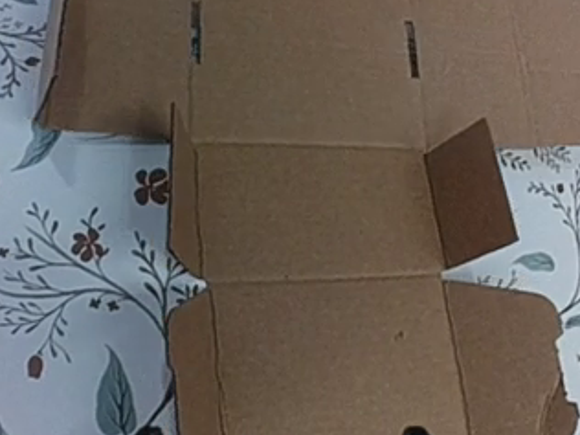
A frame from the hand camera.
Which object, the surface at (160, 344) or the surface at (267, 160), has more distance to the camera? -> The surface at (267, 160).
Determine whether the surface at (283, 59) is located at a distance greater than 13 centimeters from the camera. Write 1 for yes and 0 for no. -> 1
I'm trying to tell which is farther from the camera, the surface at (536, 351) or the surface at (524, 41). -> The surface at (524, 41).
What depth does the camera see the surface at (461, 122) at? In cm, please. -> 28.8 centimeters.
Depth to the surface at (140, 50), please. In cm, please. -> 24.9 centimeters.
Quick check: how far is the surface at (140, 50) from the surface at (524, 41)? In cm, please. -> 19.7 centimeters.
